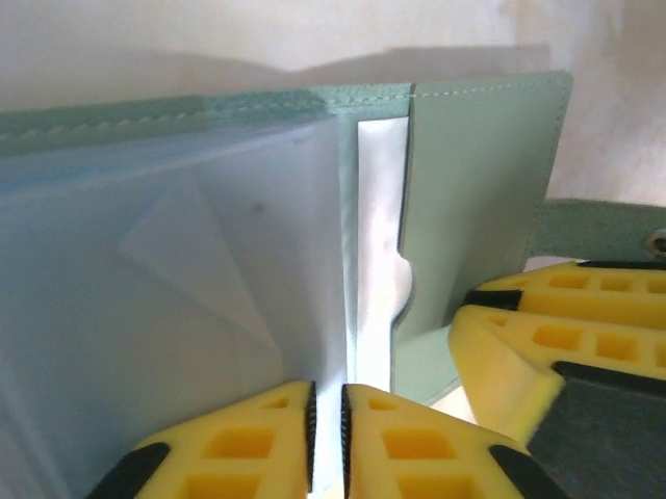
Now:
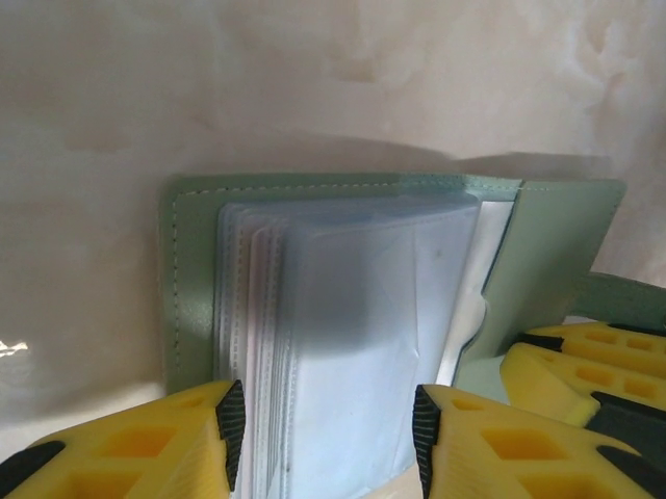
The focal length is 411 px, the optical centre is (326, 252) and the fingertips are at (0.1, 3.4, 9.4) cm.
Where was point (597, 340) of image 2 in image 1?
[564, 287]
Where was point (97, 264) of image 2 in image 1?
out of view
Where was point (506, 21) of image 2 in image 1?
out of view
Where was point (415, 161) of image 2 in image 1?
[236, 77]
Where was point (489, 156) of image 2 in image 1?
[359, 57]
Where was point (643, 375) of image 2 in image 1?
[621, 327]
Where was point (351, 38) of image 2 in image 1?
out of view
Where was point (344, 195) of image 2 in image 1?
[108, 140]
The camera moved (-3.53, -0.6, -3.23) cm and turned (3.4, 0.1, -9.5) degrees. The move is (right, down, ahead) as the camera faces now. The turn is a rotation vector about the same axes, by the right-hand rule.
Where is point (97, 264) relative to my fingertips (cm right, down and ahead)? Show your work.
Same point in image 1: out of view, so can't triangulate
Depth by eye ≈ 8.1 cm
Right of the camera = (x − centre x) × depth / focal length = (97 − 326) × 8.1 / 411 = -4.5 cm
Down from the camera = (y − centre y) × depth / focal length = (264 − 252) × 8.1 / 411 = 0.2 cm
Offset = (right, down, depth) − fingertips = (-4.5, 0.2, 8.1) − (0.1, 3.4, 9.4) = (-4.6, -3.2, -1.3) cm
Would closing now pinch that exact spot? no
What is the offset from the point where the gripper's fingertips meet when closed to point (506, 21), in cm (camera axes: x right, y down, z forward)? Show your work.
Same point in image 1: out of view, so can't triangulate
Depth by eye ≈ 10.6 cm
Right of the camera ≈ 4.7 cm
Down from the camera ≈ -6.1 cm
Offset = (right, down, depth) − fingertips = (4.7, -6.1, 10.6) − (0.1, 3.4, 9.4) = (4.6, -9.5, 1.2) cm
Would closing now pinch that exact spot? no
